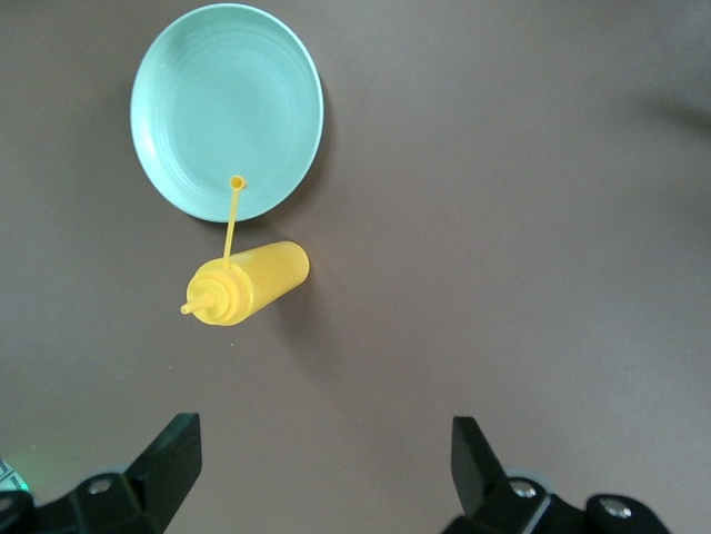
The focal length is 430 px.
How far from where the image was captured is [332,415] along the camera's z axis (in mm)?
442

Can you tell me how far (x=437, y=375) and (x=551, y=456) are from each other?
13.0 centimetres

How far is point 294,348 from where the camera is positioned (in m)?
0.442

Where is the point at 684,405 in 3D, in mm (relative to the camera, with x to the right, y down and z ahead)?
(286, 119, 372)

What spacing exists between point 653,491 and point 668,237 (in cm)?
22.9

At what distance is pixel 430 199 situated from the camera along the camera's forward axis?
396 mm

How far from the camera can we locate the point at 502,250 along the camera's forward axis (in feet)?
1.274

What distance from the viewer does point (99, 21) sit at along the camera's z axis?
0.446 metres

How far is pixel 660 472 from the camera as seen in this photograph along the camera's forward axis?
1.257 ft

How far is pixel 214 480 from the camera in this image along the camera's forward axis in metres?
0.483

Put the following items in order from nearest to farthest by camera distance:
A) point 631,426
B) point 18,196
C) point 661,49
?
point 661,49, point 631,426, point 18,196

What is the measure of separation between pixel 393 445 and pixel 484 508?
35.7 centimetres

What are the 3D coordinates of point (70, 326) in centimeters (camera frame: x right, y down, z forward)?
(-33.7, 6.8, 50.0)

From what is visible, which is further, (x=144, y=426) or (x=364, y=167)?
(x=144, y=426)

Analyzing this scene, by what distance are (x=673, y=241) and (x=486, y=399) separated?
8.34 inches

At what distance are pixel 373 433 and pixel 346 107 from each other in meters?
0.320

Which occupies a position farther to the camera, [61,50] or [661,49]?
[61,50]

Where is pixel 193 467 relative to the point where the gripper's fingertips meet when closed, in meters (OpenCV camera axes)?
(-0.045, 0.007, -0.020)

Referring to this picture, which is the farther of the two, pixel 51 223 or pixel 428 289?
pixel 51 223

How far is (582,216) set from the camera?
14.63 inches

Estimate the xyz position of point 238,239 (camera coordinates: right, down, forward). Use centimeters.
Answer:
(-12.3, -3.0, 44.2)

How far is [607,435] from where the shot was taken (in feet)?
1.276

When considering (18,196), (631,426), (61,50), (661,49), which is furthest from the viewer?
(18,196)

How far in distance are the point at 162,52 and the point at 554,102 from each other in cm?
36.6

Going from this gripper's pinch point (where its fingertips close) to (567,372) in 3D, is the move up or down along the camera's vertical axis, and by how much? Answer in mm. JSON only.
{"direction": "down", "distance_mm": 34}

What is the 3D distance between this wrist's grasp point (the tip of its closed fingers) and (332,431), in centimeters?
30.1

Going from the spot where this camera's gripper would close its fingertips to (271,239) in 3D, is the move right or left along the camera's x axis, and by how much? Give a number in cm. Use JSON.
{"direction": "left", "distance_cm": 7.7}
